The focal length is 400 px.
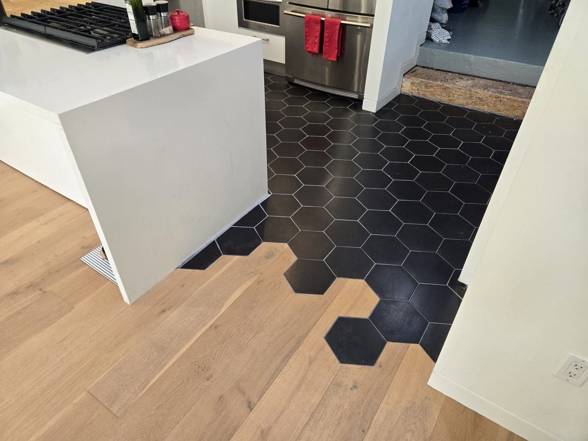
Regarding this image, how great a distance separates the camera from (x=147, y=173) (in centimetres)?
162

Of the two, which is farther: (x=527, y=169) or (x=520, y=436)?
(x=520, y=436)

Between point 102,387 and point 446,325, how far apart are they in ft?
4.59

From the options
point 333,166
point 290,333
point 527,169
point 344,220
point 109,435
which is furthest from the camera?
point 333,166

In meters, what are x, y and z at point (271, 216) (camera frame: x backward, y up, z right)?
(-2.30, 0.02, -0.13)

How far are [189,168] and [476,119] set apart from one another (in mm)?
2535

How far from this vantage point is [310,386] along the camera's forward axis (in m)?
1.49

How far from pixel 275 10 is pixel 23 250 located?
9.22ft

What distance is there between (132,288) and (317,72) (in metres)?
2.55

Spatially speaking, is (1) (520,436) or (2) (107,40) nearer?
(1) (520,436)

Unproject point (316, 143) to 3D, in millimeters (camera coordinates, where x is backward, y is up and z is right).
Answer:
(-2947, 564, 168)

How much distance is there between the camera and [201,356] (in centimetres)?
159

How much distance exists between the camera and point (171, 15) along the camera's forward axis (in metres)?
1.93

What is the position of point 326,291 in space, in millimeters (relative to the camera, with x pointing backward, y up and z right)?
(-1866, -330, 150)

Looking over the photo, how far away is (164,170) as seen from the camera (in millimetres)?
1687

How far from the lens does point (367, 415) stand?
1412 mm

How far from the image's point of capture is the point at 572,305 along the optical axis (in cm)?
106

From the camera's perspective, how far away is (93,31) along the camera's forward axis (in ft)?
6.14

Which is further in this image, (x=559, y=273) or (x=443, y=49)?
(x=443, y=49)

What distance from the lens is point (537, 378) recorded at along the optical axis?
123 centimetres

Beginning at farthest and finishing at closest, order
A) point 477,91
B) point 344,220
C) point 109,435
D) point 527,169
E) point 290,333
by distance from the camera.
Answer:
1. point 477,91
2. point 344,220
3. point 290,333
4. point 109,435
5. point 527,169

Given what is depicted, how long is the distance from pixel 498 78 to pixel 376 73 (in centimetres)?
115

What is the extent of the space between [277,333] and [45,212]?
156cm
